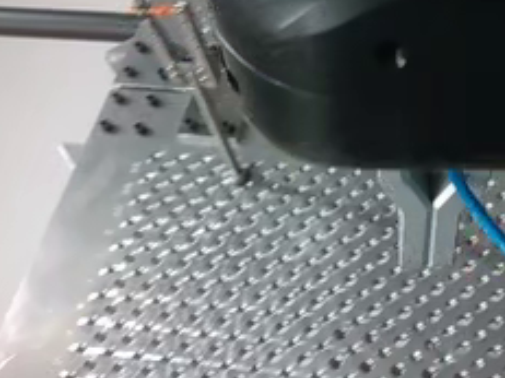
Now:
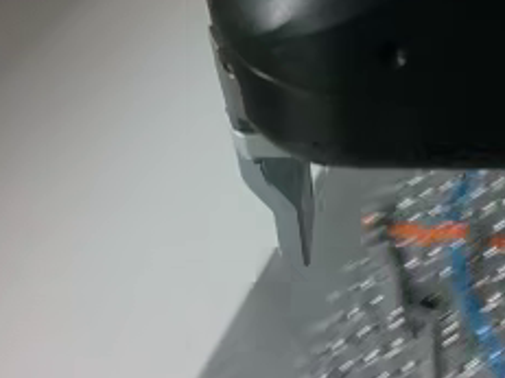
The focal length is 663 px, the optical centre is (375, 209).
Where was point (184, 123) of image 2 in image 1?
out of view
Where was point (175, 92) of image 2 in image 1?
out of view
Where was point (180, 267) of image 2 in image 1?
out of view
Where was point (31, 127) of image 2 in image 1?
out of view
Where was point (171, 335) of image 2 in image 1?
out of view
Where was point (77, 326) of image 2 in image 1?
out of view
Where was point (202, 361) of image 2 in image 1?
out of view
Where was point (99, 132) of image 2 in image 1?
out of view
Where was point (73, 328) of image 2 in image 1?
out of view
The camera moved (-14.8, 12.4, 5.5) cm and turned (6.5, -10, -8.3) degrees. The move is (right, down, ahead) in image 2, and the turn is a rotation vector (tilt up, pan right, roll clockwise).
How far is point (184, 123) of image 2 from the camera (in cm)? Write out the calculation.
Same point in image 1: out of view, so can't triangulate
Depth by eye ~ 51.1 cm
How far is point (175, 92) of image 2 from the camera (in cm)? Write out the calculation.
Same point in image 1: out of view, so can't triangulate
Depth by eye ~ 53.9 cm
